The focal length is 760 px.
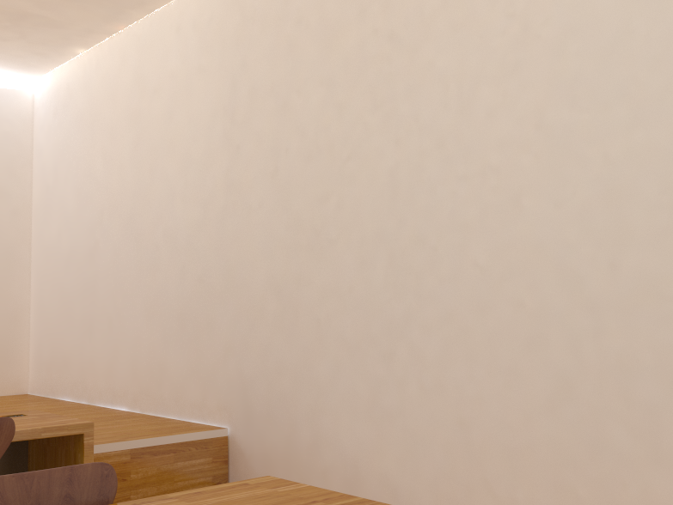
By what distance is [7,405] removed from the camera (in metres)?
6.64

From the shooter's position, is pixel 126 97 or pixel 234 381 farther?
pixel 126 97

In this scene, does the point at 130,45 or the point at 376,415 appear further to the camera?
the point at 130,45

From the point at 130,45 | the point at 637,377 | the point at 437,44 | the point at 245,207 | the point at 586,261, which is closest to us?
the point at 637,377

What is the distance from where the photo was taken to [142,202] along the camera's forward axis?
6.06 meters

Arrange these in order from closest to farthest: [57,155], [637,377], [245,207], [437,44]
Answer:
[637,377], [437,44], [245,207], [57,155]

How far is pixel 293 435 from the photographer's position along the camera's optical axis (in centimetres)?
447

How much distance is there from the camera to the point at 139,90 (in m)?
6.18

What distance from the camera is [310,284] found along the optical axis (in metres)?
4.42

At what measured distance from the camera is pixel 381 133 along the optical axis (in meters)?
4.03

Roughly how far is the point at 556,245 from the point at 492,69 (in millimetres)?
887

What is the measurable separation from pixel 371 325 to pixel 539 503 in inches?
49.5

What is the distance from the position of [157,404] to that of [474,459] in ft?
9.84

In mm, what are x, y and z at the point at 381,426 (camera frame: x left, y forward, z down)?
(-231, 3923, 898)

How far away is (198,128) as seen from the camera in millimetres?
5455

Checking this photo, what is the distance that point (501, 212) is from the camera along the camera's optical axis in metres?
3.41

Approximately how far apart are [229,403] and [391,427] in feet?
4.92

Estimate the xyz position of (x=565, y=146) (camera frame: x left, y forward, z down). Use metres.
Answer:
(-0.96, 3.18, -0.44)

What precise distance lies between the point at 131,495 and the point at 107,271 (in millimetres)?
2452

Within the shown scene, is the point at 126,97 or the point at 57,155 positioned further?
the point at 57,155

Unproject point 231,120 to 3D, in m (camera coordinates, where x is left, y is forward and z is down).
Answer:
(0.70, 5.13, -0.88)

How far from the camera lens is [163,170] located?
229 inches

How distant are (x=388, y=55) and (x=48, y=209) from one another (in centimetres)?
476
